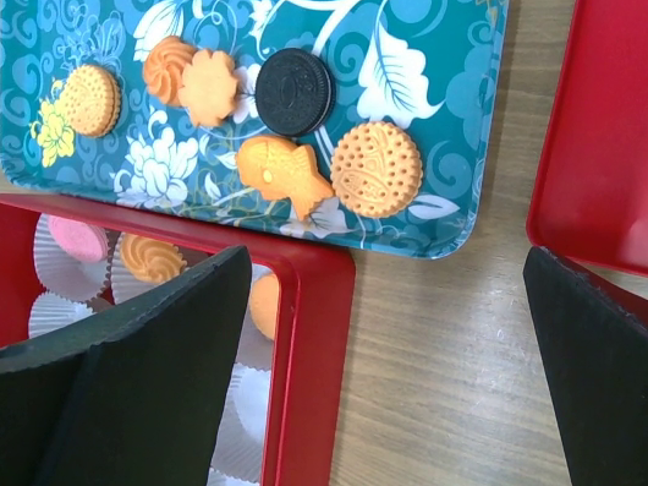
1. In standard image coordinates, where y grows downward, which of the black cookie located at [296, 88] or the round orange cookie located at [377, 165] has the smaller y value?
the black cookie
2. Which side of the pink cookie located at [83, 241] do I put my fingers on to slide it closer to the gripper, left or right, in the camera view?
left
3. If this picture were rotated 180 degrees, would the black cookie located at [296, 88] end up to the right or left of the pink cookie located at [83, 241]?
left
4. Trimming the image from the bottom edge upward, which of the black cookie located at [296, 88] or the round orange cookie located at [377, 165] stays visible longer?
the black cookie
